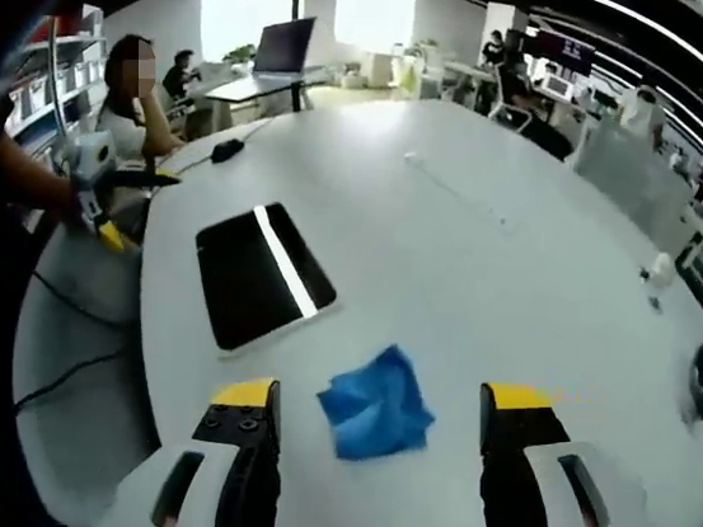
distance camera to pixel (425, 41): 279.2 cm
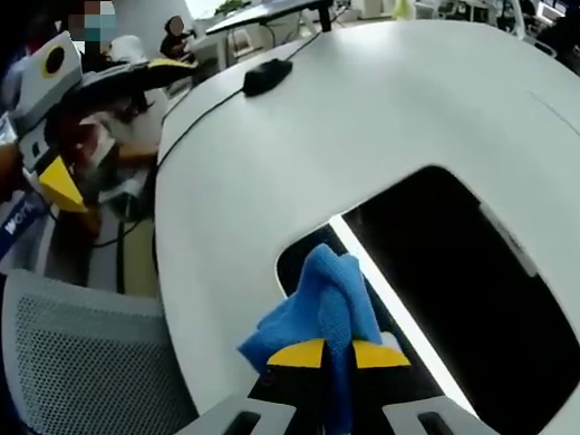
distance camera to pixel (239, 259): 18.0 cm
